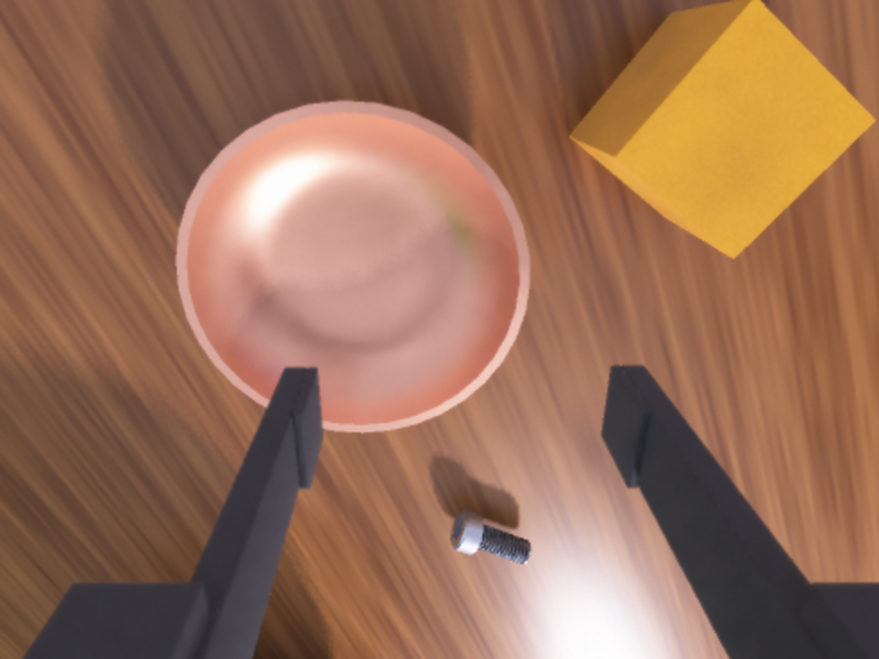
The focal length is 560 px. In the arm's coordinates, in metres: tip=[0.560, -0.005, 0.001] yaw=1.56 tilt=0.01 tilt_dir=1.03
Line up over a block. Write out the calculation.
Block: pixel (722, 122)
Going straight down, the gripper lands at: (446, 298)
Error right in the picture ~ 0.060 m
Error up in the picture ~ 0.059 m
Picture right, in the arm's axes = (cos(yaw), sin(yaw)) = (cos(1.56), sin(1.56)) = (0.011, 1.000)
Picture up, in the arm's axes = (-sin(yaw), cos(yaw)) = (-1.000, 0.011)
Move = error right * picture right + error up * picture up = 0.060 * (0.011, 1.000) + 0.059 * (-1.000, 0.011) = (-0.058, 0.061) m
Goal = tip + move = (0.560, -0.005) + (-0.058, 0.061) = (0.502, 0.056) m
Length of the move = sqrt((-0.058)**2 + 0.061**2) = 0.084 m
Lined up before moving (within 0.02 m)? 0.084 >= 0.02, so no
